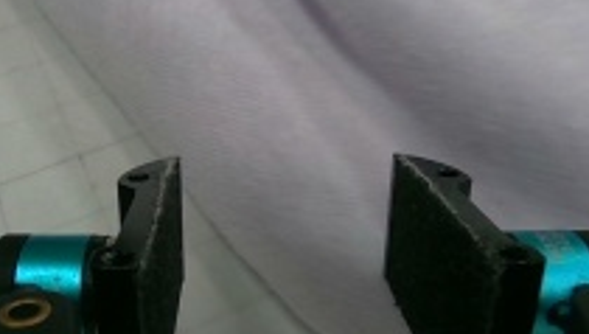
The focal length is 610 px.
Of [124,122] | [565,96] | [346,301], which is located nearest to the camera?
[346,301]

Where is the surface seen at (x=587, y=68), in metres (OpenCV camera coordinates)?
(0.089, -0.030, 0.200)

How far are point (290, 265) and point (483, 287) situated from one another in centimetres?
7.8

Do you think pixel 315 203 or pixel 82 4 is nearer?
pixel 315 203

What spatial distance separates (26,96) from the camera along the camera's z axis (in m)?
0.172

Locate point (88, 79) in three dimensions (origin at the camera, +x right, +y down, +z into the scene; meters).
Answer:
(-0.062, -0.026, 0.178)

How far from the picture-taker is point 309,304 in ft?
0.473

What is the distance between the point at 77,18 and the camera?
192mm

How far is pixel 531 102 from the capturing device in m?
0.189

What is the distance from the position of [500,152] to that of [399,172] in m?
0.079

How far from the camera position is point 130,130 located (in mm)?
169

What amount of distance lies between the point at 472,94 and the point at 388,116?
0.092ft

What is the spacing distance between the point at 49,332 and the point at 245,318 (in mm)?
81

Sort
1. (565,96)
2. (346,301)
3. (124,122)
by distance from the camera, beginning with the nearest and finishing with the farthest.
(346,301)
(124,122)
(565,96)

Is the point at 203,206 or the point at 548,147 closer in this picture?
the point at 203,206

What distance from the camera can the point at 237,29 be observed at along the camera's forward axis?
0.196 m

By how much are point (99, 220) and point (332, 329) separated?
64 millimetres

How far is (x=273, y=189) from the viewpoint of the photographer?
6.38 inches

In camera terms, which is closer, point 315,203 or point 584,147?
point 315,203

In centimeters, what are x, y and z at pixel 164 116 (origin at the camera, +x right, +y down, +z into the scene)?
(-3.8, -1.4, 17.2)

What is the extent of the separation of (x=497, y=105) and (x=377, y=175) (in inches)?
1.83

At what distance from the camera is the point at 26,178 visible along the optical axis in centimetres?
15.6

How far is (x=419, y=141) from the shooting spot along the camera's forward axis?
0.580 feet
